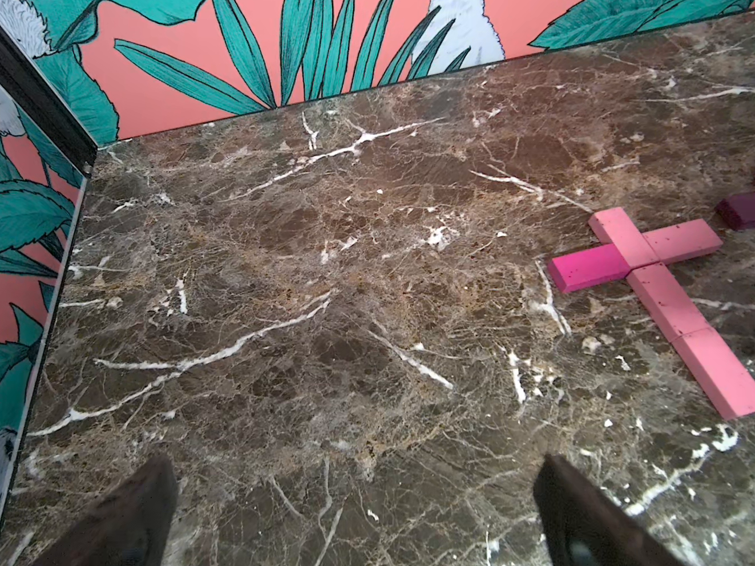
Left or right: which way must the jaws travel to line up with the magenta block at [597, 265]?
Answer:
right
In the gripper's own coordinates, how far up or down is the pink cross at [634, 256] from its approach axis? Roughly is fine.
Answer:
down 0.07 metres
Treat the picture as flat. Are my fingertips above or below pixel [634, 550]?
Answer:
above
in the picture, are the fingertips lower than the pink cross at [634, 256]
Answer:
yes
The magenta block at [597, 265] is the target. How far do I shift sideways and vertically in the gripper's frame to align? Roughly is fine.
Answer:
right 0.22 metres, then down 0.07 metres
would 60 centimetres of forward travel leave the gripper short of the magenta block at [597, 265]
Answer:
no
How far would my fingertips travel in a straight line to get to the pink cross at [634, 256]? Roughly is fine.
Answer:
around 0.36 metres
